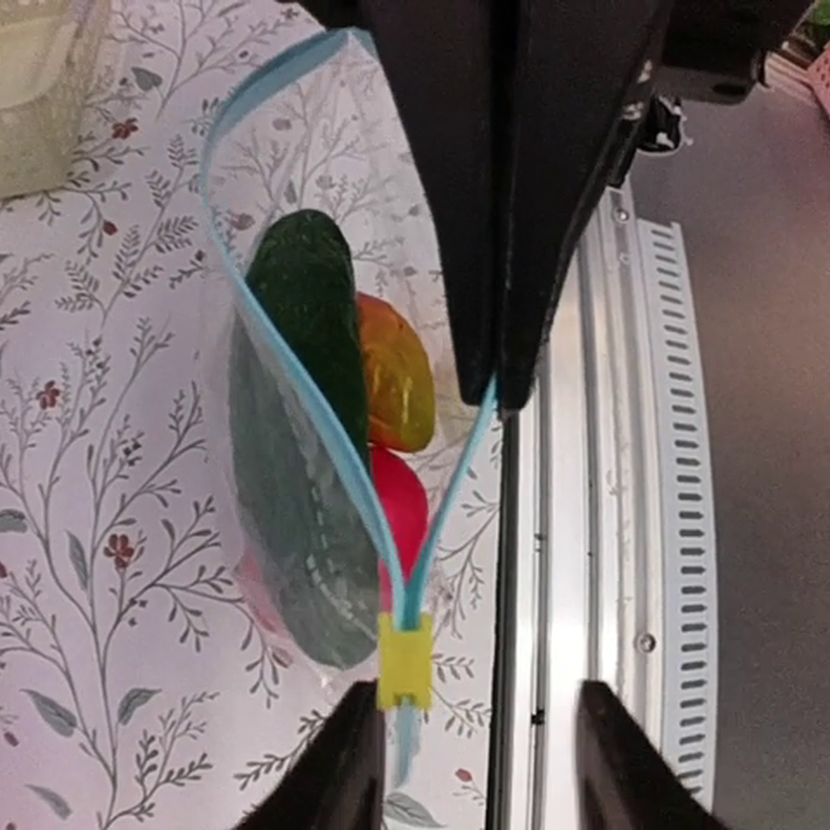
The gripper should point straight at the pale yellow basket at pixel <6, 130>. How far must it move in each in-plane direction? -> 24.2 cm to the left and 12.4 cm up.
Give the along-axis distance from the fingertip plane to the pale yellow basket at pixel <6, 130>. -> Roughly 18.8 cm.
